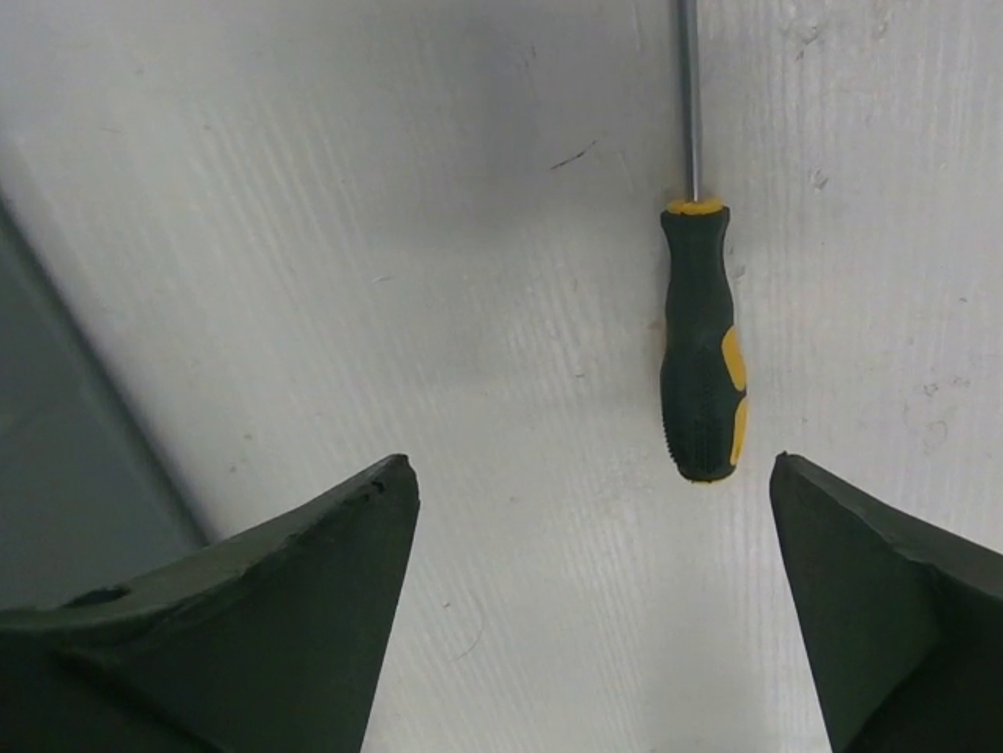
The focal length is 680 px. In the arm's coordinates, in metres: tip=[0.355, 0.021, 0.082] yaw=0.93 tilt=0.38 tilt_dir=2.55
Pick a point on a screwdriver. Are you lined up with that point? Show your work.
Screwdriver: pixel (704, 380)
Going straight down, the gripper lands at: (601, 337)
Gap right in the image ≈ 0.029 m
Gap up in the image ≈ -0.002 m
Image right, in the arm's axes = (cos(yaw), sin(yaw)) = (cos(0.93), sin(0.93)) = (0.598, 0.802)
Image up, in the arm's axes = (-sin(yaw), cos(yaw)) = (-0.802, 0.598)
Move = gap right × image right + gap up × image up = 0.029 × (0.598, 0.802) + (-0.002) × (-0.802, 0.598) = (0.019, 0.022) m
New position = tip + move = (0.355, 0.021) + (0.019, 0.022) = (0.374, 0.043) m
Distance to move = √(0.019² + 0.022²) = 0.029 m
Lined up (within 0.02 m)? 0.029 ≥ 0.02, so no
